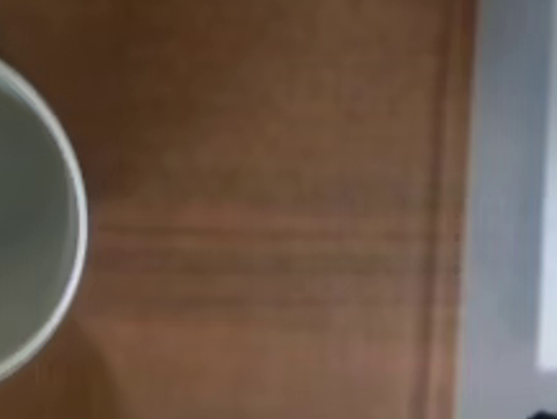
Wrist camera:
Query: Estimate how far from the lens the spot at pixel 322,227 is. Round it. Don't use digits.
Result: twenty-six centimetres
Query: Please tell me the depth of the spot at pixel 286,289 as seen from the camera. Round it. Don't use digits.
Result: twenty-six centimetres
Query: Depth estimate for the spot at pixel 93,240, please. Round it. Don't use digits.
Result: twenty-five centimetres
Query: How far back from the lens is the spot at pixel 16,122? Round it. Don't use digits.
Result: twenty-four centimetres
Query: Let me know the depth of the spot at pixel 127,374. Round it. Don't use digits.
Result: twenty-six centimetres
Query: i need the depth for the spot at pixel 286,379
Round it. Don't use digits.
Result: twenty-seven centimetres
